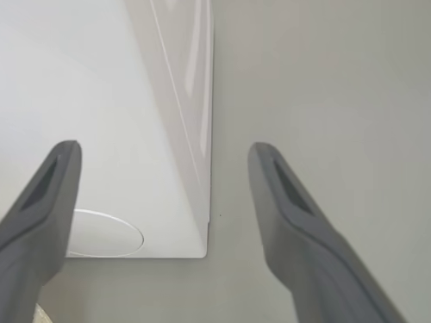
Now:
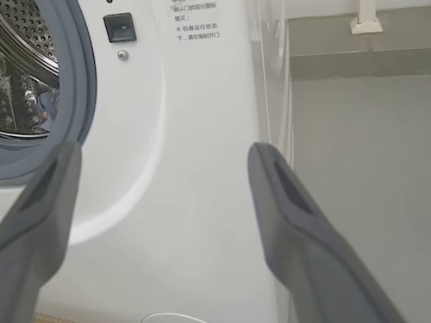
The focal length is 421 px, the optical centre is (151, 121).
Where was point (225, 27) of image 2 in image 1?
out of view
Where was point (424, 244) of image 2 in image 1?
[354, 92]
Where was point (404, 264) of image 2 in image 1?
[333, 117]
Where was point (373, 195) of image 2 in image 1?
[299, 48]
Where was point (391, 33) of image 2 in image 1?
out of view
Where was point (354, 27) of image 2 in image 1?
out of view
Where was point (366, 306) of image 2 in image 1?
on the gripper
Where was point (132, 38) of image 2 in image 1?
out of view
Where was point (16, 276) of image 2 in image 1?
on the gripper
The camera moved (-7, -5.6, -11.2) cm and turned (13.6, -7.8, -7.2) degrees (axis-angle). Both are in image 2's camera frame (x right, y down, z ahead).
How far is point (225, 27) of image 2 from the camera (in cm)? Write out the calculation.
In image 1: out of view, so can't triangulate
Depth by eye ≈ 27.4 cm
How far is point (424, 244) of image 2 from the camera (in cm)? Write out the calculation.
In image 1: (354, 92)
Lens distortion: too large to triangulate
Depth by eye ≈ 61.7 cm
